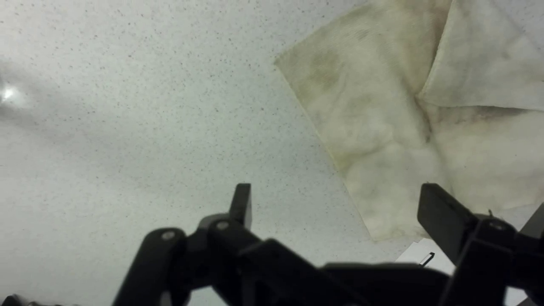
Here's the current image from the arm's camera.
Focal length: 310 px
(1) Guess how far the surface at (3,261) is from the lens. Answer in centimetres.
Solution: 49.5 cm
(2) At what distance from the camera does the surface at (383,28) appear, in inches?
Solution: 11.2 in
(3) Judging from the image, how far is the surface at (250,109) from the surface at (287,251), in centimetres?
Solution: 25.4 cm
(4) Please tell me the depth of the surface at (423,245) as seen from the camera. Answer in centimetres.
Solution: 41.9 cm
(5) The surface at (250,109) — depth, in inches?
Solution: 13.2 in
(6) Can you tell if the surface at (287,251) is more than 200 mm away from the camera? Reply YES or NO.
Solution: NO
